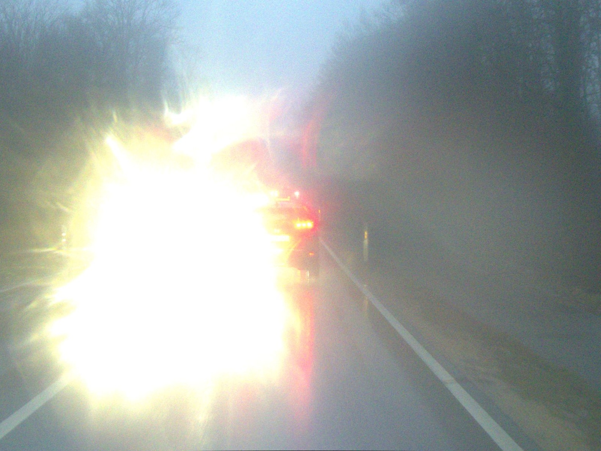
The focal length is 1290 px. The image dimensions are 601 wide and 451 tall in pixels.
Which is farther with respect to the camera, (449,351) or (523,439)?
(449,351)

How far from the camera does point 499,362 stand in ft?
43.0

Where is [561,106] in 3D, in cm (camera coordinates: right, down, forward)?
(765, -346, 3769)

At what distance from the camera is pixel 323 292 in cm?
2503

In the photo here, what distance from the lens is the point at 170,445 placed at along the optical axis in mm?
7879

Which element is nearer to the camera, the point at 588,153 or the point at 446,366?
the point at 446,366

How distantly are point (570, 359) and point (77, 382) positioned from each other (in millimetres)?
5206

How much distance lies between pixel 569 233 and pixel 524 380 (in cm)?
2792

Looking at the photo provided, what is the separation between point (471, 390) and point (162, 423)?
2.96 metres

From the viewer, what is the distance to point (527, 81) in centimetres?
3805

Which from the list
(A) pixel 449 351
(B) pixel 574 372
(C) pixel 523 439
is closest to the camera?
(C) pixel 523 439

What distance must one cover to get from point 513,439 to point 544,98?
3022cm

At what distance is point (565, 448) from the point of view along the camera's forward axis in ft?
27.5

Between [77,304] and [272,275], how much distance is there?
11.3m

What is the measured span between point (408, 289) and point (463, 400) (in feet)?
44.8

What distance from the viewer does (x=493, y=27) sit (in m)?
38.4

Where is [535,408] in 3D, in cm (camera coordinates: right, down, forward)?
(179, 138, 982)

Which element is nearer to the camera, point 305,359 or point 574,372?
point 574,372

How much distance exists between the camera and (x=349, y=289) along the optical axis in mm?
25006

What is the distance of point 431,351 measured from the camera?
14.0 metres

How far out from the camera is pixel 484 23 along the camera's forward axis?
38.5m

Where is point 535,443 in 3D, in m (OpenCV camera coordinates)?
(1.51, 1.39, 8.29)

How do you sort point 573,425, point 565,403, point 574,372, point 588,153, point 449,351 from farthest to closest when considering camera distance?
point 588,153
point 449,351
point 574,372
point 565,403
point 573,425
